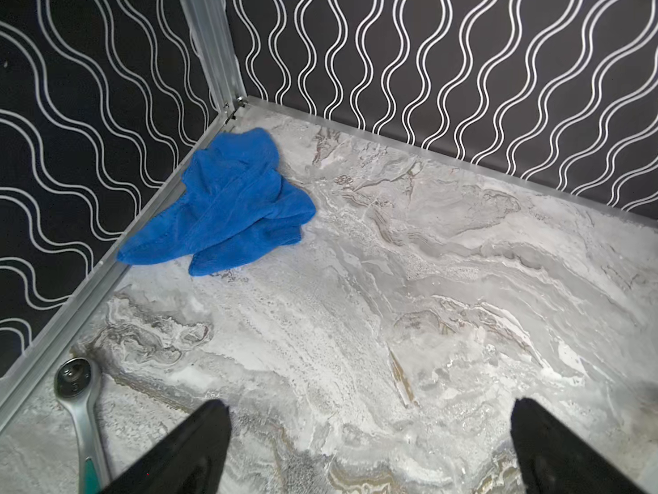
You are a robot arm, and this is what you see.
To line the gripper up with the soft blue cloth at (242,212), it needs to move 14 centimeters to the left.
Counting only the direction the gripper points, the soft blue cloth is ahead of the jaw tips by 24 centimeters.
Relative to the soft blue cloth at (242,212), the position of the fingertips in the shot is lower.
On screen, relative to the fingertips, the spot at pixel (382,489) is lower.
